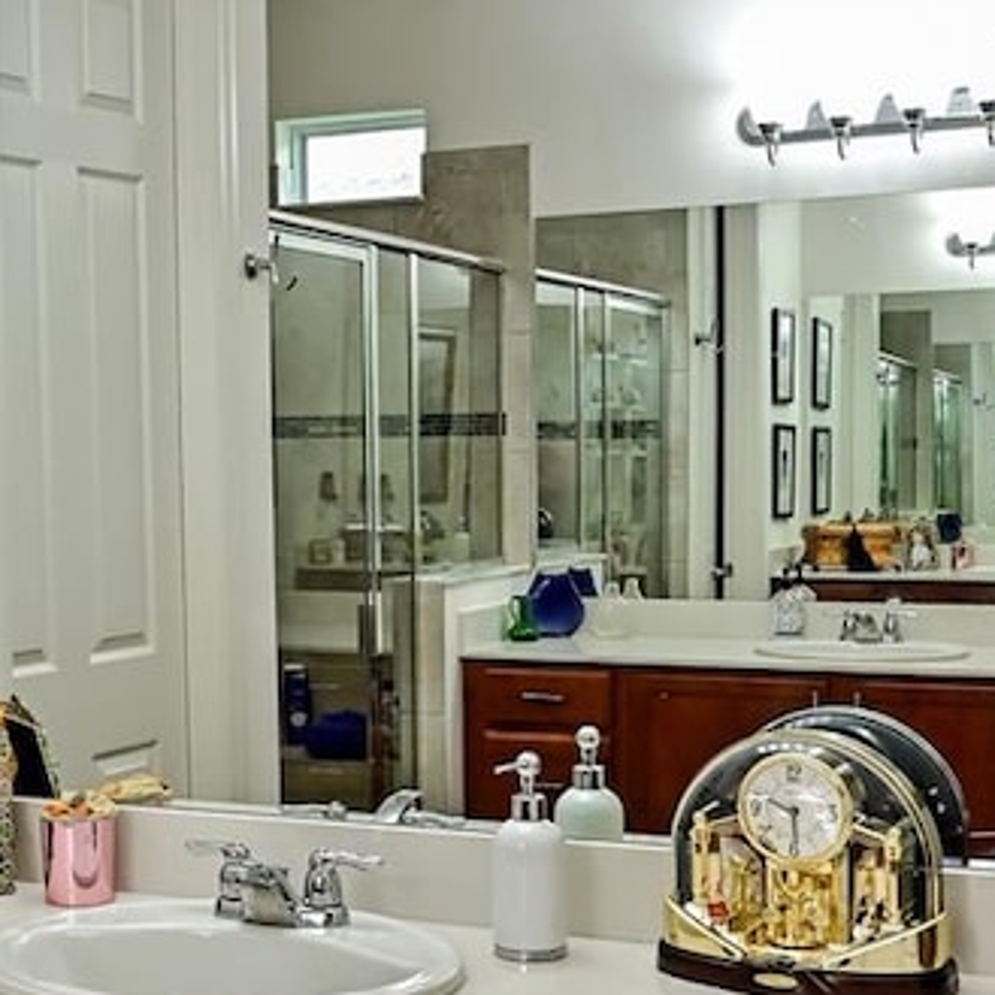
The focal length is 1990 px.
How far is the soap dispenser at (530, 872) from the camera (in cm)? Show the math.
Edges: (527, 751), (527, 966)
Actual size ≈ 22.7 cm
Size in the image = 966 - 751 = 215 px
Distance = focal length · actual size / size in the image = 1990 · 22.7 / 215 = 210.1 cm
